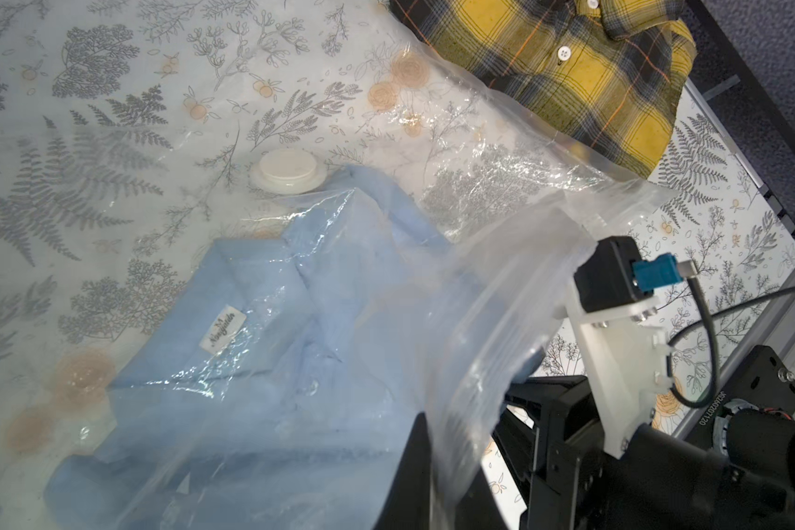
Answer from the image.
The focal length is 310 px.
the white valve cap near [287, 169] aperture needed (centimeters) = 4.0
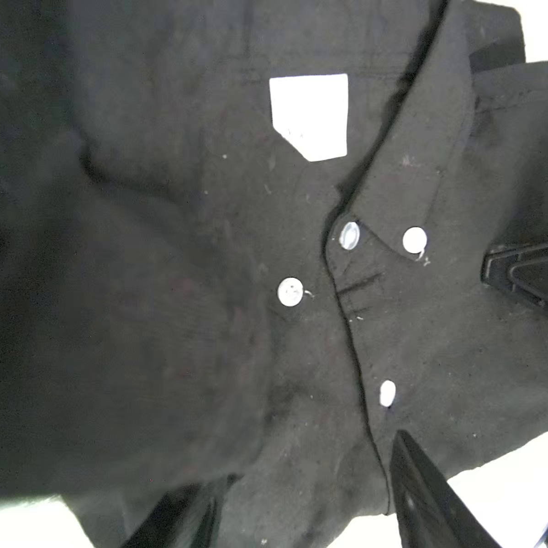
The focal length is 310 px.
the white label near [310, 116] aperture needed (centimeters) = 3.2
